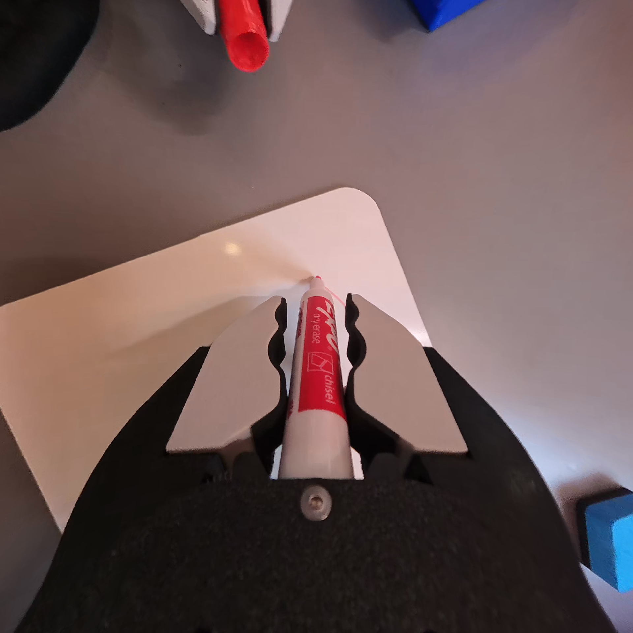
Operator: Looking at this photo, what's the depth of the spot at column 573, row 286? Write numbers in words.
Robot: eight inches
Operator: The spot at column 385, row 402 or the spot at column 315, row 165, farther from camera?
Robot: the spot at column 315, row 165
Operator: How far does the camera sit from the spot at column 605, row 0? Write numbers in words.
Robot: eight inches
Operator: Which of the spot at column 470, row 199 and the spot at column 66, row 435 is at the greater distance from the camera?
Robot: the spot at column 470, row 199
